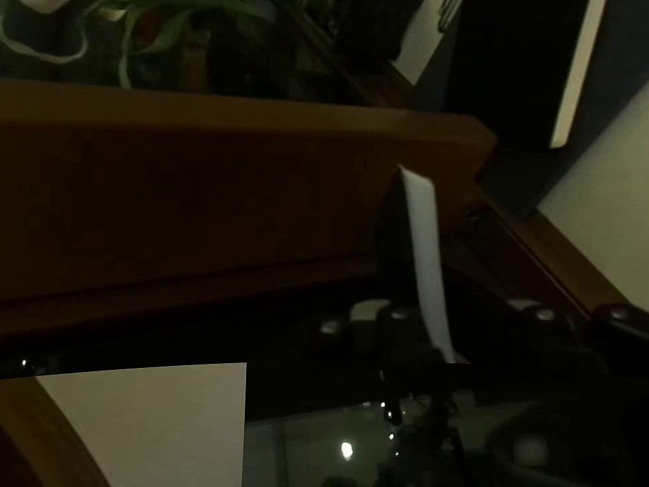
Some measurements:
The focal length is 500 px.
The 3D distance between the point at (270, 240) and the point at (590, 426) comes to 21.4 cm.
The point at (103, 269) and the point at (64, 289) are 2.0 cm apart.
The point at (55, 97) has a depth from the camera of 18.5 cm.
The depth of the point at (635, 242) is 28.8 cm.
